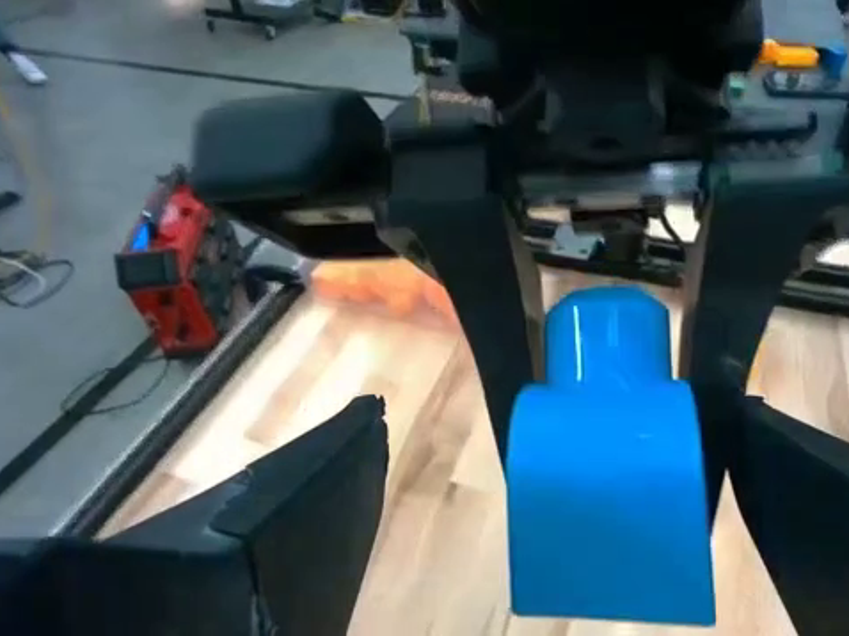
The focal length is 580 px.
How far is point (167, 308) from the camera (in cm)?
161.5
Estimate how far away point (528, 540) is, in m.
0.092
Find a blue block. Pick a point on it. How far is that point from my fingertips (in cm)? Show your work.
Where the fingertips would meet: at (561, 422), depth ≈ 11.0 cm
Blue block: at (606, 508), depth ≈ 9.0 cm
Ahead = object depth - fingertip depth = 9.0 - 11.0 = -2.0 cm
Right of the fingertips ≈ 0.5 cm
Down from the fingertips ≈ 1.0 cm
Distance = √(ahead² + right² + down²) = √((-2.0)² + 0.5² + 1.0²) = 2.3 cm
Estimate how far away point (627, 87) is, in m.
0.114
